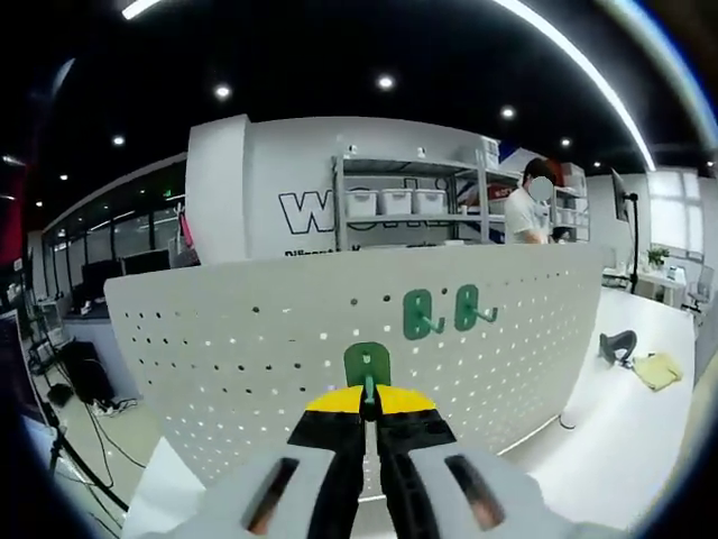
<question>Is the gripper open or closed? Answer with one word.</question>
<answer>Closed</answer>
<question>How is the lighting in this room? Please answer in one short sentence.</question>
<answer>The room is brightly lit by ceiling spotlights and strip lights set in a dark ceiling.</answer>
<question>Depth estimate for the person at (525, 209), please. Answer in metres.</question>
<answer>1.19</answer>
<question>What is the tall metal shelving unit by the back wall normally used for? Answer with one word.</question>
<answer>Storage</answer>
